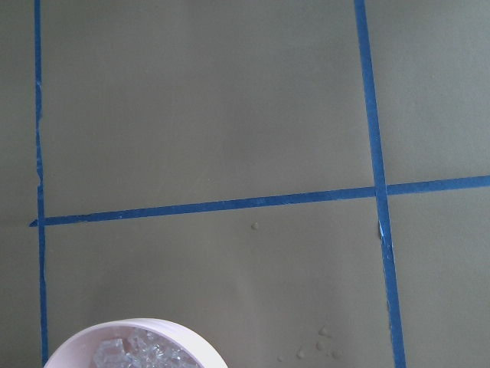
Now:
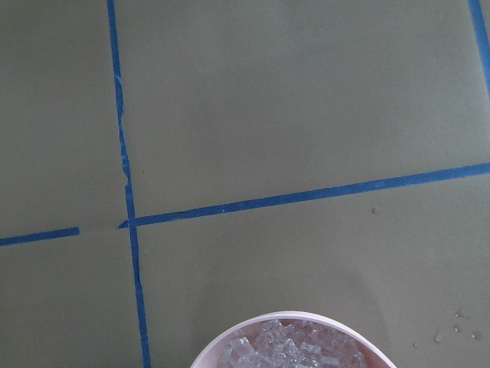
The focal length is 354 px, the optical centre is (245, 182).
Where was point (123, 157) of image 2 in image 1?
[38, 159]
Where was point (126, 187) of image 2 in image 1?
[38, 188]
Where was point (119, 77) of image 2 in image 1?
[39, 82]
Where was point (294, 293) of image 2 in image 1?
[176, 300]
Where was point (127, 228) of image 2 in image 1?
[36, 227]
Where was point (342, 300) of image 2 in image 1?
[218, 310]
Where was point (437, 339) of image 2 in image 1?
[300, 355]
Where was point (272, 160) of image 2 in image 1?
[167, 171]
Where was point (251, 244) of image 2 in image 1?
[142, 251]
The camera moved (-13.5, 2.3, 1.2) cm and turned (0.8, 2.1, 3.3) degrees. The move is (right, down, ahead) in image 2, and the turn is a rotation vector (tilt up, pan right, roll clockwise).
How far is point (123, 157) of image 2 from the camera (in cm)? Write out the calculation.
Match in image 1: (38, 159)
Lens distortion: small
With the camera's turn undone = (38, 159) rotated by (-0.8, -2.1, -3.3) degrees = (19, 176)
Shift in x = 19 - 123 = -104 px
Pixels from centre = 19 - 245 = -226 px
Depth = (focal length · move right - pixels from centre · move ahead) / shift = (354 · (-13.5) - (-226) · 1.2) / (-104) = (-4779 - (-271.2)) / (-104) = -4507.8 / (-104) = 43.3 cm
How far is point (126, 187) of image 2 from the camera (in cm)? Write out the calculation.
Match in image 1: (38, 188)
Lens distortion: small
With the camera's turn undone = (38, 188) rotated by (-0.8, -2.1, -3.3) degrees = (21, 206)
Shift in x = 21 - 126 = -105 px
Pixels from centre = 21 - 245 = -224 px
Depth = (focal length · move right - pixels from centre · move ahead) / shift = (354 · (-13.5) - (-224) · 1.2) / (-105) = (-4779 - (-268.8)) / (-105) = -4510.2 / (-105) = 43.0 cm
